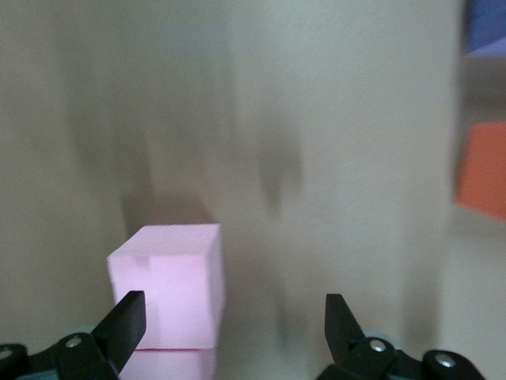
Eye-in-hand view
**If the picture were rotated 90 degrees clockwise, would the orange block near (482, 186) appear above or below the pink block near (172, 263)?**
below

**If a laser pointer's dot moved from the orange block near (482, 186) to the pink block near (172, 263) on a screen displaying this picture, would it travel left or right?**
left

